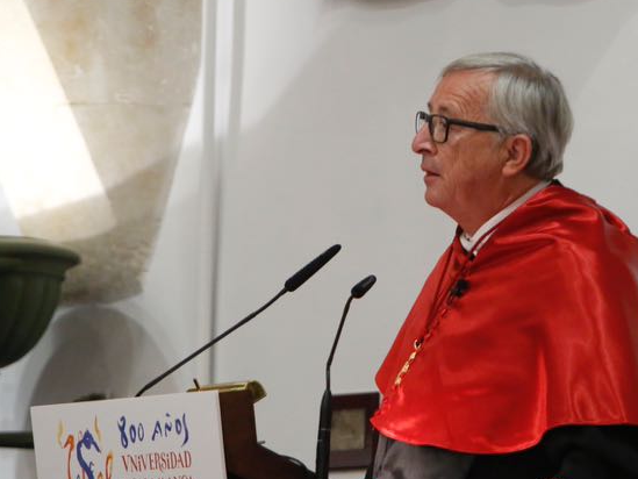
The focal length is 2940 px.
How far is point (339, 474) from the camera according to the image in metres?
8.54

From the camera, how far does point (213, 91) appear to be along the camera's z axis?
31.4 ft

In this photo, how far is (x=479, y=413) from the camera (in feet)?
17.9

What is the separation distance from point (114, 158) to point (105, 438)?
4.90 m

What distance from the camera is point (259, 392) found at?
4374 mm

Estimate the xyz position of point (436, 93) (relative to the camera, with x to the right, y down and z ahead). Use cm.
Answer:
(25, -31, 616)

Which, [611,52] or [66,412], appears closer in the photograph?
[66,412]

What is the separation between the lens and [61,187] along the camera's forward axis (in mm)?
9154

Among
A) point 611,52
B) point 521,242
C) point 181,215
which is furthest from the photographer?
point 181,215

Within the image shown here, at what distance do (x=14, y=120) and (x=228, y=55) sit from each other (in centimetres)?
81

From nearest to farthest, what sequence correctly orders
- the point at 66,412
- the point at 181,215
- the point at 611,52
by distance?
the point at 66,412
the point at 611,52
the point at 181,215

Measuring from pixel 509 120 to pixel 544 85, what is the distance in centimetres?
15

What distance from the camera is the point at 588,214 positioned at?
573 cm

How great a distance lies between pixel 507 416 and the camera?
5403 mm

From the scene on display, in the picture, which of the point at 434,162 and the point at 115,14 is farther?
the point at 115,14

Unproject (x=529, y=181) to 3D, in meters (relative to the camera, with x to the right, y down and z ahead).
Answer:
(0.44, -0.12, 6.07)

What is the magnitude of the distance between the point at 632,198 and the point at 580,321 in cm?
240

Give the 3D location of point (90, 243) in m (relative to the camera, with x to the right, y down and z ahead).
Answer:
(-0.72, 0.01, 9.27)

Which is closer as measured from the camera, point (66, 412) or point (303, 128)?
point (66, 412)

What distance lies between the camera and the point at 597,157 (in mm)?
7942

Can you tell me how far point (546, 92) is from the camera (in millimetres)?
6065

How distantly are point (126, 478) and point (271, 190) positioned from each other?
5010 mm

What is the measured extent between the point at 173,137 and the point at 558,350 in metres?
4.01
